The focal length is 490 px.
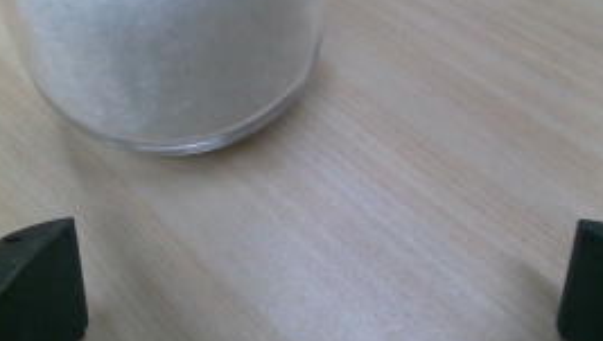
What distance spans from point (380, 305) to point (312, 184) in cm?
3.7

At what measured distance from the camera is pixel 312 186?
5.26 inches

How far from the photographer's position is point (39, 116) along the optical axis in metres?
0.14

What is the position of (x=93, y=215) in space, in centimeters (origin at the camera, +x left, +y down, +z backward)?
(5.5, 1.2, -12.7)

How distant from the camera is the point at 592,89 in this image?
15.4 cm

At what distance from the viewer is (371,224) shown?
0.13 m

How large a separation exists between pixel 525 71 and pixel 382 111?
0.157ft

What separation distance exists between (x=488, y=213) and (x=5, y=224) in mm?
127

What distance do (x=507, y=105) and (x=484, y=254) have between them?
50 mm

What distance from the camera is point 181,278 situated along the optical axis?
118mm

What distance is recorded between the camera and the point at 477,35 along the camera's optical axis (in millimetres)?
165

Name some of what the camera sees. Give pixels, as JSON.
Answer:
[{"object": "white jar", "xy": [168, 37]}]

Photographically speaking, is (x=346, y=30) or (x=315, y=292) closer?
(x=315, y=292)

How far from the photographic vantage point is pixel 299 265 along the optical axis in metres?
0.12

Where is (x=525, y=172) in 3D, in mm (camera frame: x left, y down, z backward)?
(-61, 1, -137)

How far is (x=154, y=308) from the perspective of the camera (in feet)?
0.37
